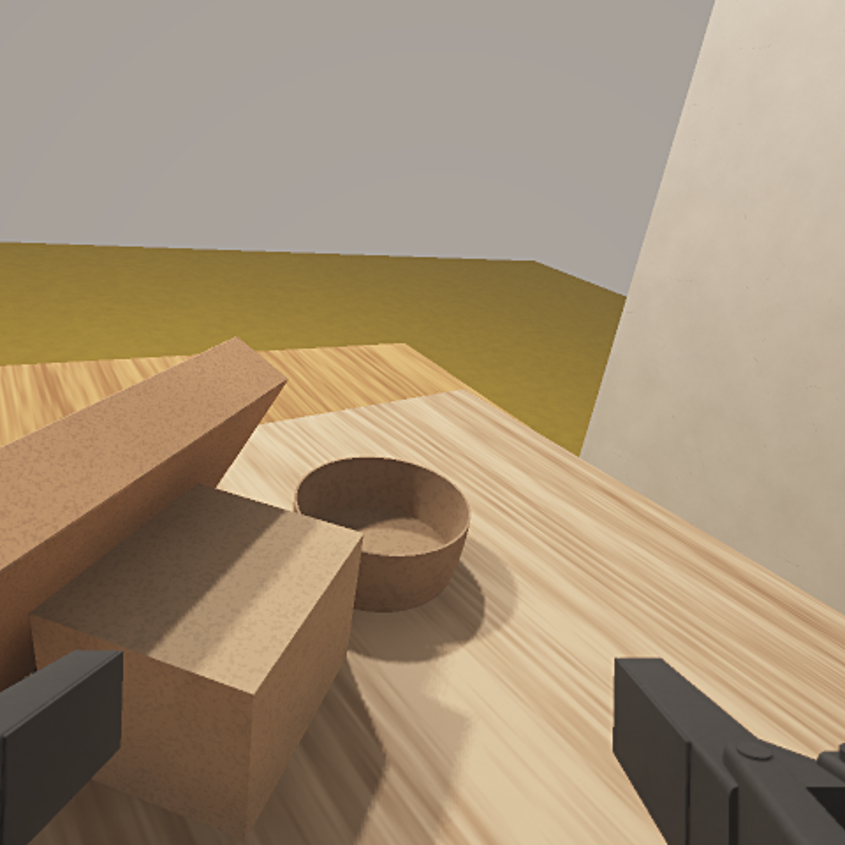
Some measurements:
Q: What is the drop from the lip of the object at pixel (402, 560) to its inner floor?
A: 2.9 cm
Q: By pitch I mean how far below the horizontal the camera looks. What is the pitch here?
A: 25 degrees
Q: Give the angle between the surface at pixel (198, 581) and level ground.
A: 0 degrees
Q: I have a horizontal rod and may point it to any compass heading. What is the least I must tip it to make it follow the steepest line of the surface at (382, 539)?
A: 0 degrees
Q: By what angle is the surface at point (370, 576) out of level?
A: 87 degrees
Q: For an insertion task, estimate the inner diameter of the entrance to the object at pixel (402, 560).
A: 7.9 cm
